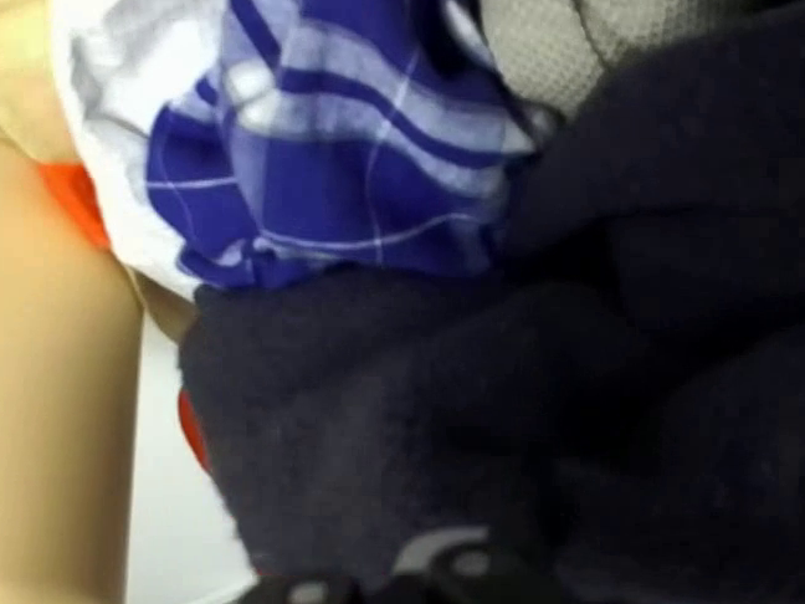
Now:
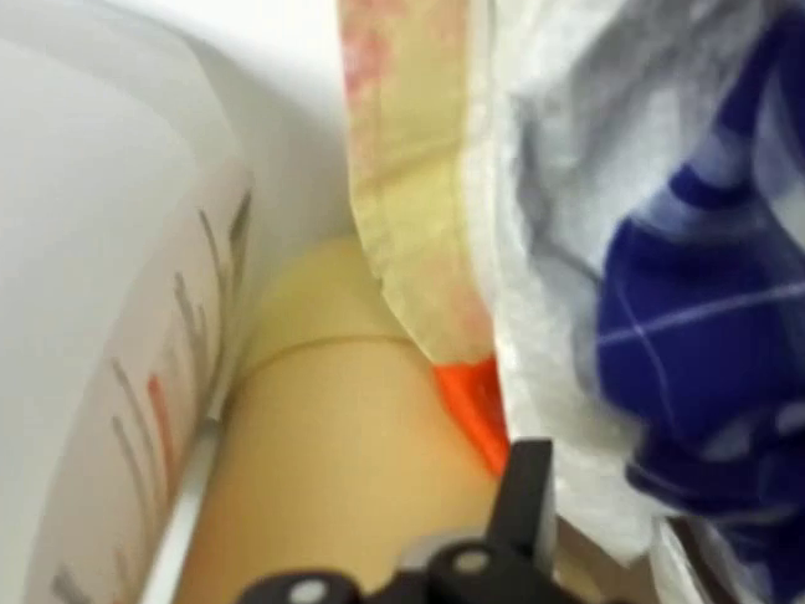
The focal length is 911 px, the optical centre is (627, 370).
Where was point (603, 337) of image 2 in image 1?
[148, 182]
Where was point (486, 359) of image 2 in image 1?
[79, 164]
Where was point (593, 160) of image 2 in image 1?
[133, 60]
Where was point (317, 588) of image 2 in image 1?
on the gripper
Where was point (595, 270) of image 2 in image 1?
[144, 130]
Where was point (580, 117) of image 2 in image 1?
[116, 38]
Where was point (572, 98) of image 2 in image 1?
[107, 28]
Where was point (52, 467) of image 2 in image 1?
out of view
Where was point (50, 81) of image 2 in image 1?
out of view
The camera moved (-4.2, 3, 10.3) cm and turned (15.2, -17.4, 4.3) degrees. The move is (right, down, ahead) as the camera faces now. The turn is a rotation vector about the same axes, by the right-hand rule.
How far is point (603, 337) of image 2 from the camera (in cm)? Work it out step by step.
Match in image 1: (148, 182)
Lens distortion: small
Without the rotation = (148, 182) rotated by (-15.2, 17.4, -4.3) degrees = (463, 457)
Shift in x = 463 - 603 = -140 px
Pixels from centre = 463 - 627 = -164 px
Depth = (focal length * move right - pixels from centre * move ahead) / shift = (911 * (-4.2) - (-164) * 10.3) / (-140) = (-3826.2 - (-1689.2)) / (-140) = -2137 / (-140) = 15.3 cm
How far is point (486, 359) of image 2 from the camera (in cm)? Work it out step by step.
Match in image 1: (79, 164)
Lens distortion: small
Without the rotation = (79, 164) rotated by (-15.2, 17.4, -4.3) degrees = (410, 447)
Shift in y = 447 - 359 = 88 px
Pixels from centre = 447 - 370 = 77 px
Depth = (focal length * move down - pixels from centre * move ahead) / shift = (911 * 3 - 77 * 10.3) / 88 = (2733 - 793.1) / 88 = 1939.9 / 88 = 22.0 cm
